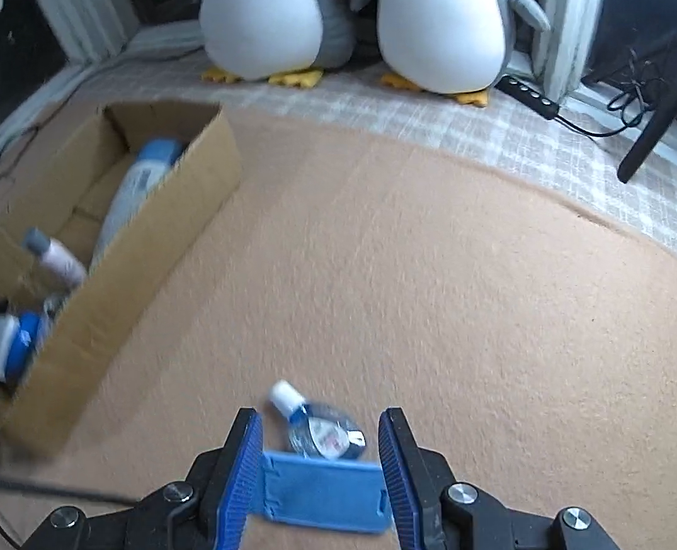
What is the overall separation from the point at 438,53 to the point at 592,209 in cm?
17.9

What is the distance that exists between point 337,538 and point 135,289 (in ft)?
0.605

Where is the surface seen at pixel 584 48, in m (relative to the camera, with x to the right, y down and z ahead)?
(0.242, -0.232, 0.280)

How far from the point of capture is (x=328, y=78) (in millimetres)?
375

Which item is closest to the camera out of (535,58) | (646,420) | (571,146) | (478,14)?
(646,420)

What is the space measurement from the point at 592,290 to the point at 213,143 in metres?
0.266

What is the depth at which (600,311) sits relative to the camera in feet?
0.683

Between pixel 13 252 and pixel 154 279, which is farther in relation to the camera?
pixel 13 252

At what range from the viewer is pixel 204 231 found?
0.270m

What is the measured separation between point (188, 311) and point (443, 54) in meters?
0.288

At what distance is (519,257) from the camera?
0.234m

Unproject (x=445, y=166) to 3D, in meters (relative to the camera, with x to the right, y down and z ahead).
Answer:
(0.081, -0.084, 0.282)

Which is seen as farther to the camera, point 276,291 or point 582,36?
point 582,36

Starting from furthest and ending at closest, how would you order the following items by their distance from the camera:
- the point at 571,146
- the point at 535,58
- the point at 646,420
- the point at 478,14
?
the point at 535,58 > the point at 571,146 > the point at 478,14 > the point at 646,420

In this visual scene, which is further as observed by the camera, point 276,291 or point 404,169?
point 404,169

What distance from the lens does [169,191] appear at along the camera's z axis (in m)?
0.216

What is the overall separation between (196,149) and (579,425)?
277 millimetres

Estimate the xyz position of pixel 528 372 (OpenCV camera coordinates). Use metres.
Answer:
(0.107, 0.051, 0.194)

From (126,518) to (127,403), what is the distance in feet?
0.540

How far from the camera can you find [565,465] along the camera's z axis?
0.535ft

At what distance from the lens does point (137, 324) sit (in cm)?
23.4

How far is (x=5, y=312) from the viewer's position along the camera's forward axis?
229 mm

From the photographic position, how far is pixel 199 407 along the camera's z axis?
0.656 feet
